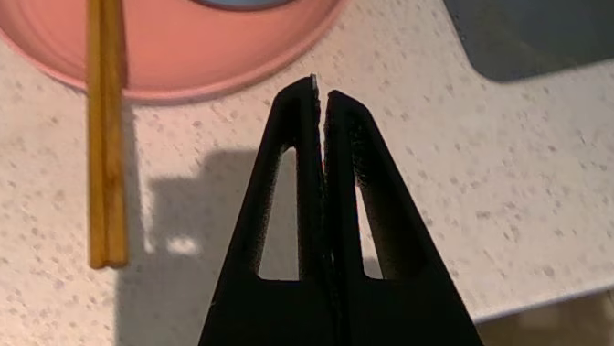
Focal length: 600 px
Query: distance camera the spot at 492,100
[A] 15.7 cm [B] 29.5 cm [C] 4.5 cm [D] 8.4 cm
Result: [B]
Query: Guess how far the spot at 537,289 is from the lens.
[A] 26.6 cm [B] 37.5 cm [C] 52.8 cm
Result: [A]
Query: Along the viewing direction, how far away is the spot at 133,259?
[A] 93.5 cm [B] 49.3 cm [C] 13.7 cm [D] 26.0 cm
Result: [D]
